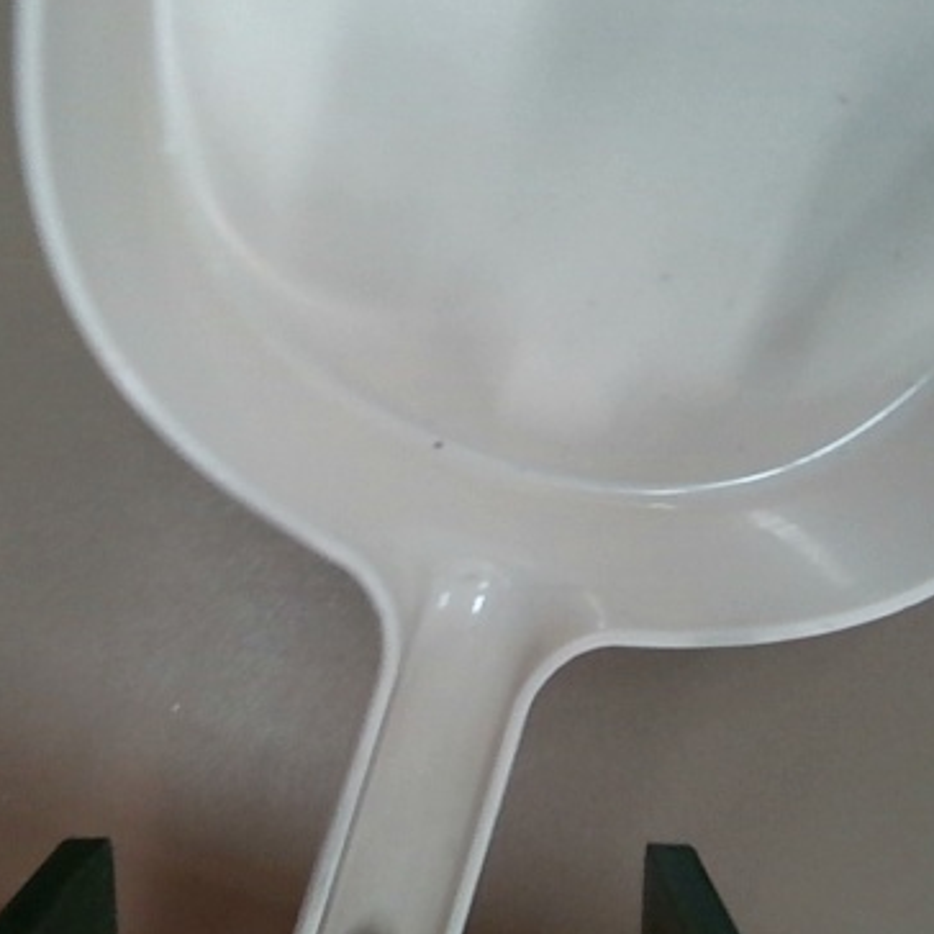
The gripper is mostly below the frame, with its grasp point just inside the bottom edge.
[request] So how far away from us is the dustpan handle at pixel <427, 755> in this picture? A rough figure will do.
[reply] 0.19m.
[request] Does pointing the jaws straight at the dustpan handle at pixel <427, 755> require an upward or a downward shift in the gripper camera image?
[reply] It's up.
